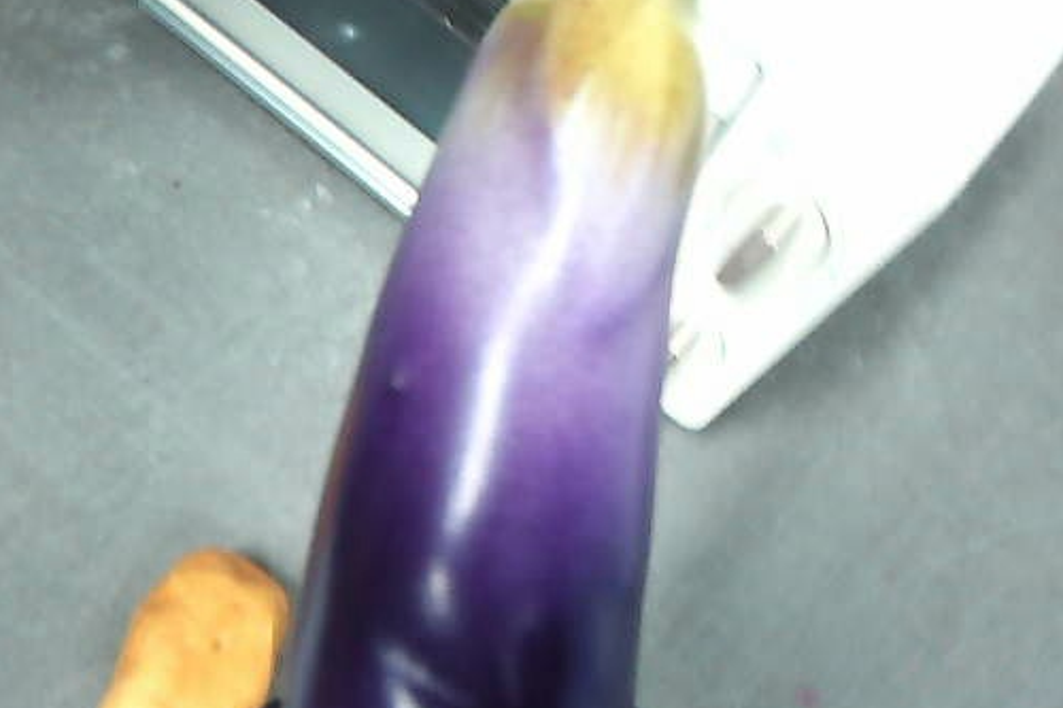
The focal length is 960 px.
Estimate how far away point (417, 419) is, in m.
0.089
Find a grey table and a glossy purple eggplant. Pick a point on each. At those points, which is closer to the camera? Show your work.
Grey table: pixel (105, 373), depth ≈ 41.6 cm
Glossy purple eggplant: pixel (485, 585), depth ≈ 8.4 cm
Depths: 8.4 < 41.6
Answer: glossy purple eggplant
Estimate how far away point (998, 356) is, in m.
0.502
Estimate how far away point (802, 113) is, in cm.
27.6
